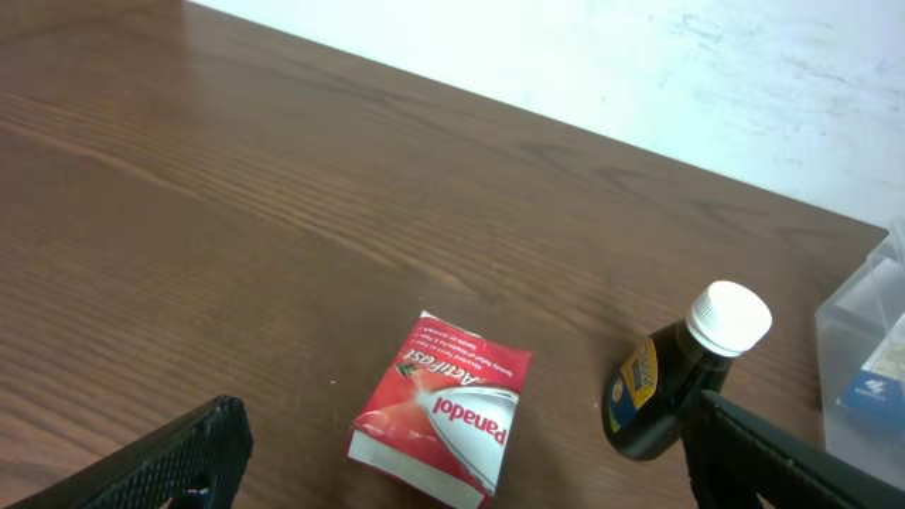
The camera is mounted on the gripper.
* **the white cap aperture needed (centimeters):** 3
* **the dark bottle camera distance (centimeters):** 22
